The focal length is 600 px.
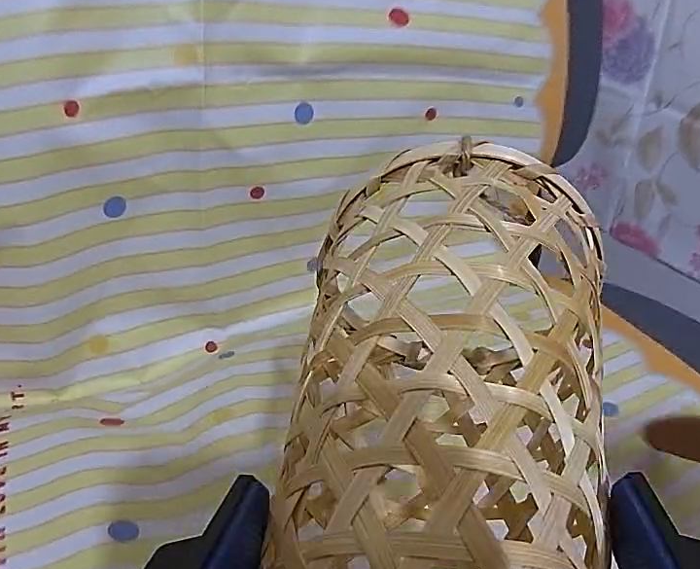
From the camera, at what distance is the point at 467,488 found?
0.09 meters

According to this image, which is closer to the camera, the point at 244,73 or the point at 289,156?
the point at 244,73

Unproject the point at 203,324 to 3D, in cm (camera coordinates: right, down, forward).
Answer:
(-10.5, 2.7, 41.9)

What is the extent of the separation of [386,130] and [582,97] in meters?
0.19

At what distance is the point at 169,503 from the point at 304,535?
19.4cm

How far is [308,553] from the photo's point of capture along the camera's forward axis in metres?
0.09

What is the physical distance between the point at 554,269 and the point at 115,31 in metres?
0.30

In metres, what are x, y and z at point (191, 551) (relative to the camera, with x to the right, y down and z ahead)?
(-0.027, 0.042, 0.089)

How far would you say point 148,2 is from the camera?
12.28 inches

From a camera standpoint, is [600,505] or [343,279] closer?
[600,505]

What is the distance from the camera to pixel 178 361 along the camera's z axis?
39.8 centimetres

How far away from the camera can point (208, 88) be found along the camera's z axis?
34.7 cm

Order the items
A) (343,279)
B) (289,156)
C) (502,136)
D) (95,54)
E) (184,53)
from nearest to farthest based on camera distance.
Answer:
1. (343,279)
2. (95,54)
3. (184,53)
4. (289,156)
5. (502,136)

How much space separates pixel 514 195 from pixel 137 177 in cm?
28.4

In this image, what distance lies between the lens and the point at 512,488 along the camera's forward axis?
91 millimetres

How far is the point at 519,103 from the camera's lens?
1.484 feet

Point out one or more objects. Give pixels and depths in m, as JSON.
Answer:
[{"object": "woven bamboo basket", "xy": [447, 438], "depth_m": 0.098}, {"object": "yellow striped dotted cloth", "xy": [139, 137], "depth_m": 0.338}]

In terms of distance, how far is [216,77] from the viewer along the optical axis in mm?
347
